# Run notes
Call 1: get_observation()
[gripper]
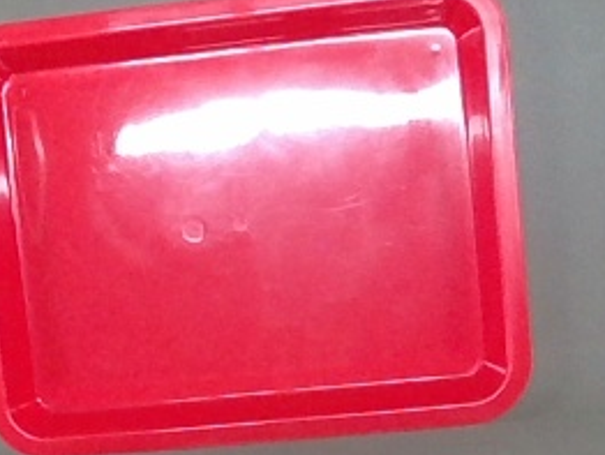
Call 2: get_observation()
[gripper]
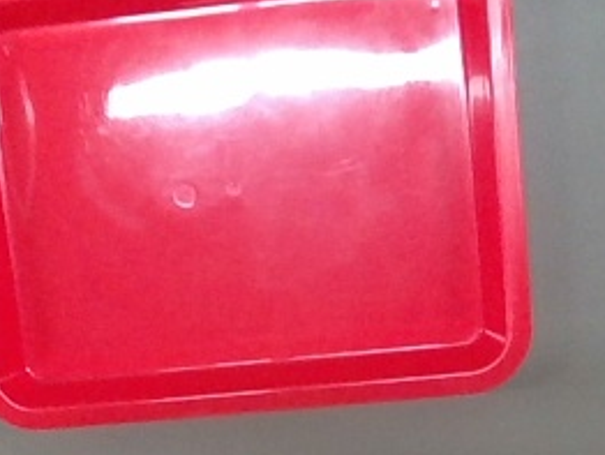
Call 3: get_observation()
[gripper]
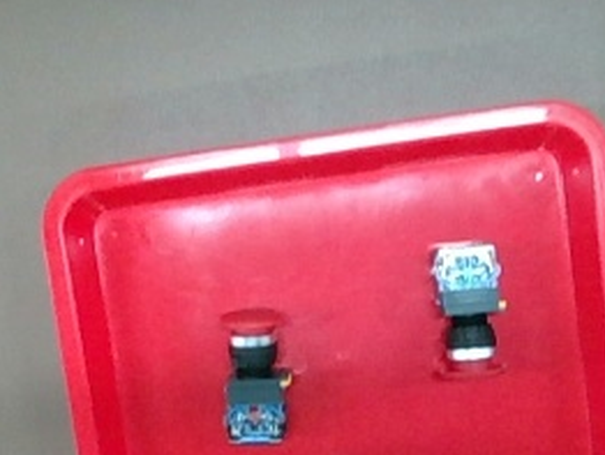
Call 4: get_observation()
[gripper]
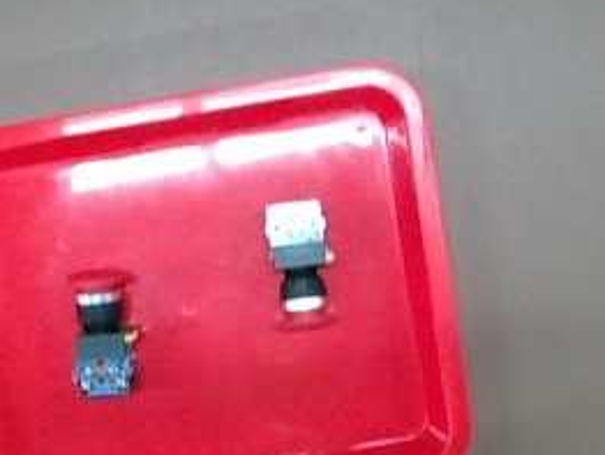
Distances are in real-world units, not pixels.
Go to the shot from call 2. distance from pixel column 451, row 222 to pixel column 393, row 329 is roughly 73 mm
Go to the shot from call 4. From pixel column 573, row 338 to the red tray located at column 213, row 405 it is 239 mm.
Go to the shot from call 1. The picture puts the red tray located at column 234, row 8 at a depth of 537 mm.
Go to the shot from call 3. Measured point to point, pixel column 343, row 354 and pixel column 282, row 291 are 53 mm apart.
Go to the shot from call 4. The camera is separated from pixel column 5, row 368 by 575 mm.
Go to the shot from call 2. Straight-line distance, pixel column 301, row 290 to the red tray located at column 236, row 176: 79 mm.
